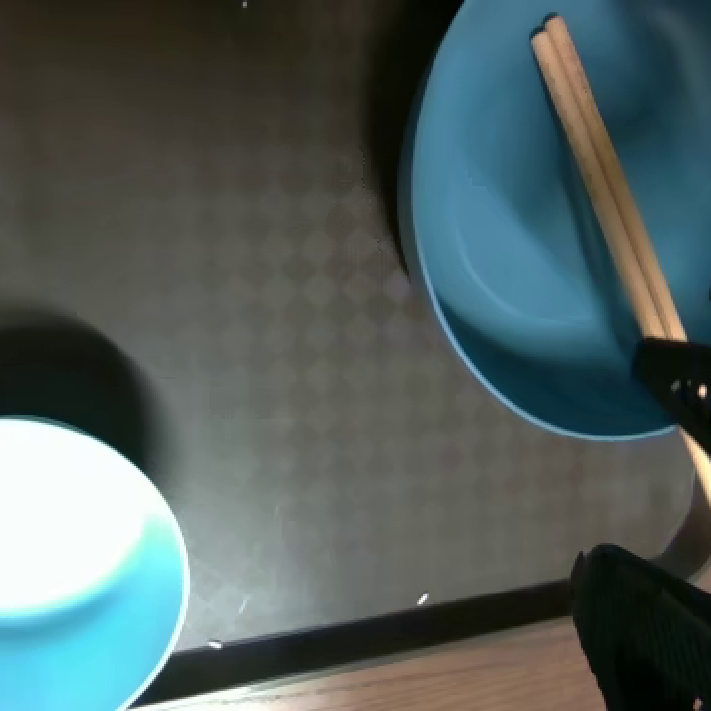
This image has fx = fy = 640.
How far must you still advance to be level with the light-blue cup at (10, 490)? Around 12.3 cm forward.
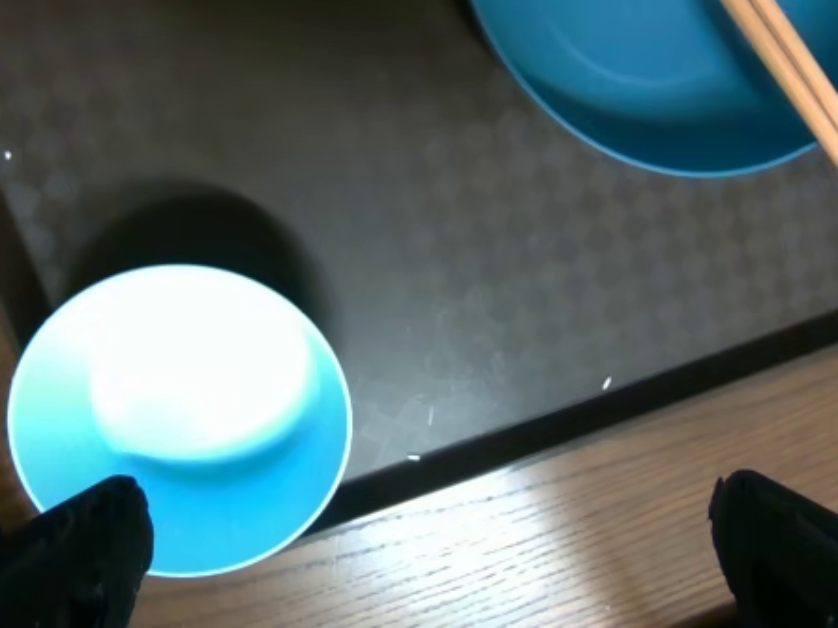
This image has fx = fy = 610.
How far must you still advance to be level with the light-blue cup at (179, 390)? Around 14.4 cm forward.
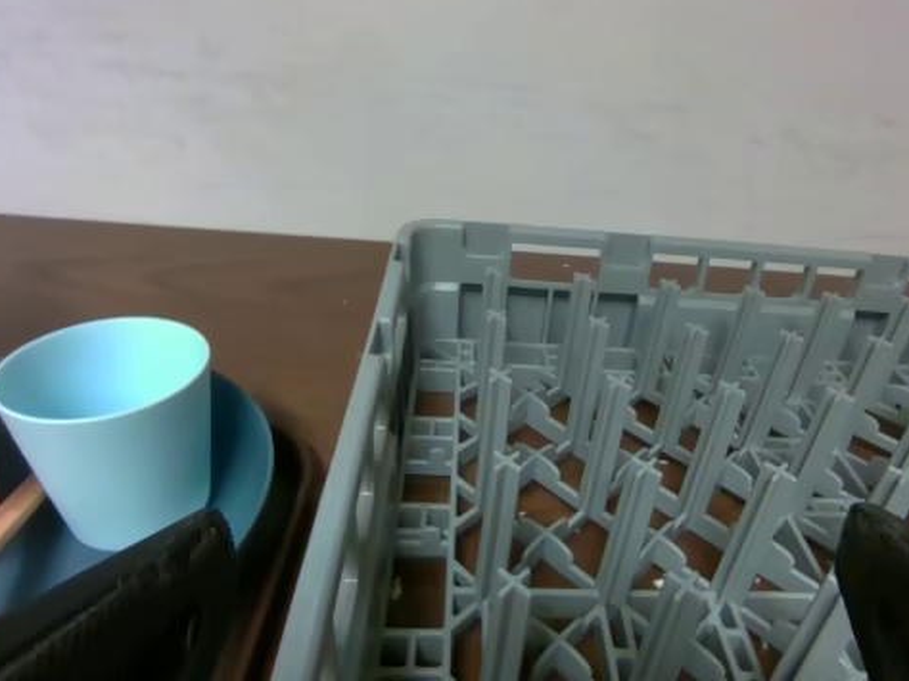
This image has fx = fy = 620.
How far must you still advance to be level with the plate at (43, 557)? Around 12.7 cm forward.
